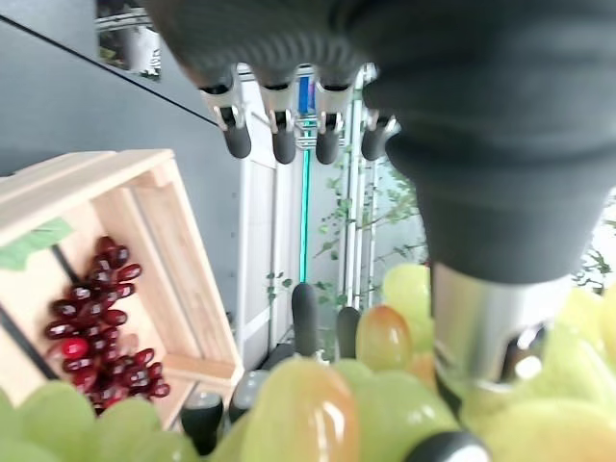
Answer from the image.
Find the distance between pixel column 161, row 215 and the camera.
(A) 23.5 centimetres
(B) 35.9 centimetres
(B)
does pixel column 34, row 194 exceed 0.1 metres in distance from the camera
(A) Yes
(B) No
(A)
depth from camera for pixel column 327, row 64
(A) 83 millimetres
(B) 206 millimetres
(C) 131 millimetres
(A)
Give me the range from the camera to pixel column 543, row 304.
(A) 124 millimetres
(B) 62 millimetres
(B)
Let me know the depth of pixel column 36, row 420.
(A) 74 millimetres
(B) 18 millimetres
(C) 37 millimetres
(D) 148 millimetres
(A)
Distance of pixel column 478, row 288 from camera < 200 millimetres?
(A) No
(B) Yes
(B)
